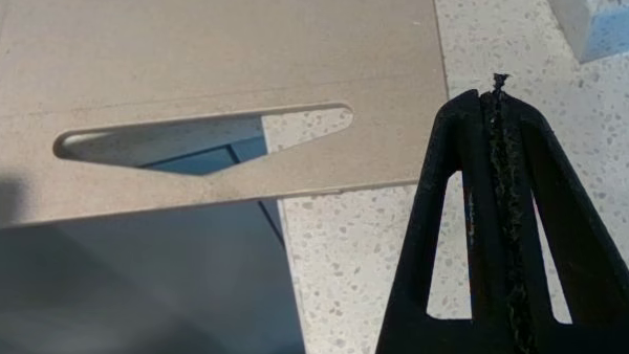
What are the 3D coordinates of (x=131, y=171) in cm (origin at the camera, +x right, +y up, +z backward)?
(-9.3, 0.3, -36.7)

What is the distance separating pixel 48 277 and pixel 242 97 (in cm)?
27.3

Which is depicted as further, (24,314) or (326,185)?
(24,314)

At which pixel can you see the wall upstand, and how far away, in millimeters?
[589,10], 322 millimeters

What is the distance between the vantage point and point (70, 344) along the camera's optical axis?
73.6cm

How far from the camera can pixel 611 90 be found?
347 mm

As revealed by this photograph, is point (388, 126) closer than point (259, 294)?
Yes

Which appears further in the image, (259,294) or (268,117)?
(259,294)

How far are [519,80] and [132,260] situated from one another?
33.5 cm

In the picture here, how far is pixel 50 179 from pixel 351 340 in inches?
7.13

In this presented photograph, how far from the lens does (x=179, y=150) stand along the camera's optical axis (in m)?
0.381

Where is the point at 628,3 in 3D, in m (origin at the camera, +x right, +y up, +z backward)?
(0.158, 0.088, -0.317)

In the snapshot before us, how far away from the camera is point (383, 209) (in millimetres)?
336

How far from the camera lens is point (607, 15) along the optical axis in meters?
0.320

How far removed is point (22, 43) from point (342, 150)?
0.200 meters

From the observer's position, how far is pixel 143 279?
1.956 feet

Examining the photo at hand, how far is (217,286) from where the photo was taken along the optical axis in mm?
650

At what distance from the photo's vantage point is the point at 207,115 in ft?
1.229
